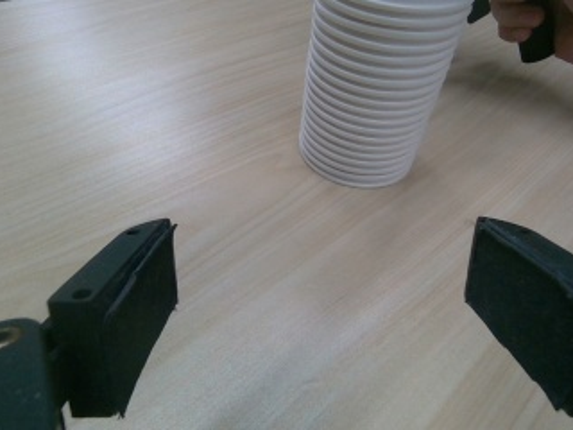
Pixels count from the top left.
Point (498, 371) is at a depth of 6.3 inches.
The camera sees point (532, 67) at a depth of 14.0 inches.
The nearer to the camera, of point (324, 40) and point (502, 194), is point (324, 40).
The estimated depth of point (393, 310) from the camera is 6.9 inches.
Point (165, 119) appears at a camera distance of 10.3 inches.
